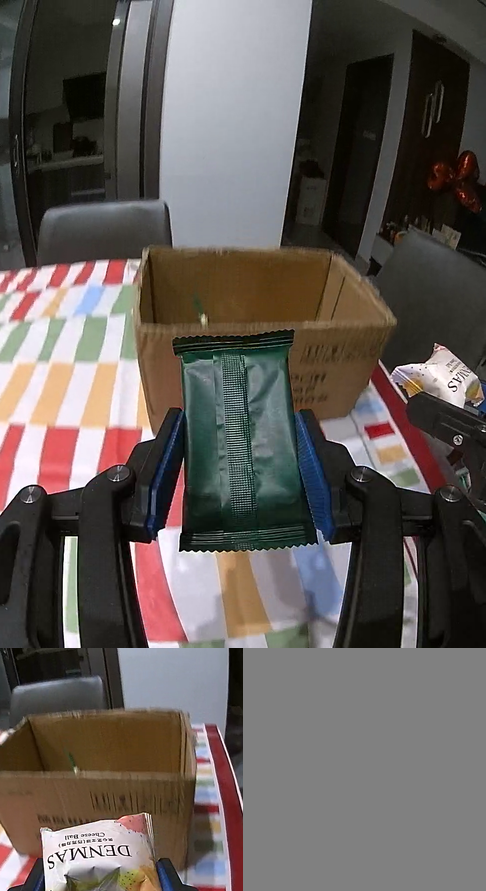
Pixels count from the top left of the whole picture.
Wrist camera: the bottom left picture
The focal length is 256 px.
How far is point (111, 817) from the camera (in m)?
0.25
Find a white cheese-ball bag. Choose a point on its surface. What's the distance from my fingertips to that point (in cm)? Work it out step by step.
Where the fingertips would meet: pixel (104, 865), depth ≈ 12.9 cm
White cheese-ball bag: pixel (99, 862), depth ≈ 9.7 cm
Ahead = object depth - fingertip depth = 9.7 - 12.9 = -3.2 cm
Right of the fingertips ≈ -0.2 cm
Down from the fingertips ≈ -1.1 cm
Total distance = sqrt(ahead^2 + right^2 + down^2) = sqrt((-3.2)^2 + (-0.2)^2 + (-1.1)^2) = 3.4 cm
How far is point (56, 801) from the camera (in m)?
0.25
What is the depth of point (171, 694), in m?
1.29
